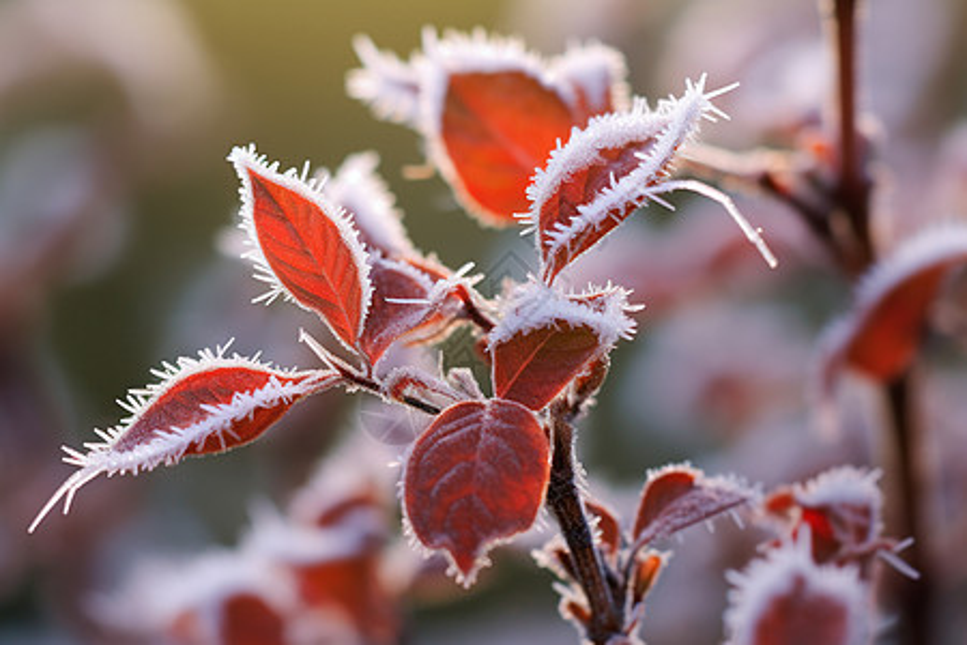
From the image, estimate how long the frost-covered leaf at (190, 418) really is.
I'd put the frost-covered leaf at (190, 418) at 0.038m.
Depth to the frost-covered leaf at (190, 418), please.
That's 0.221m.
